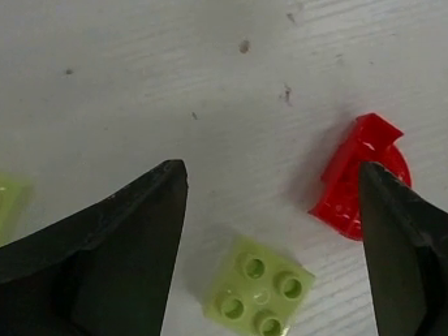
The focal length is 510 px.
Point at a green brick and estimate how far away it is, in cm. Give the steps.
Pixel: (259, 288)
Opposite edges: (237, 331), (277, 255)
Size in the image = √((277 − 237)² + (331 − 255)²) = 86 px
True size ≈ 3.1 cm
Depth = focal length × true size ÷ size in the image = 510 × 3.1 ÷ 86 = 18.4 cm
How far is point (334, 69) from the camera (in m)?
0.226
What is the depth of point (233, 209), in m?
0.208
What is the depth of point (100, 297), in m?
0.085
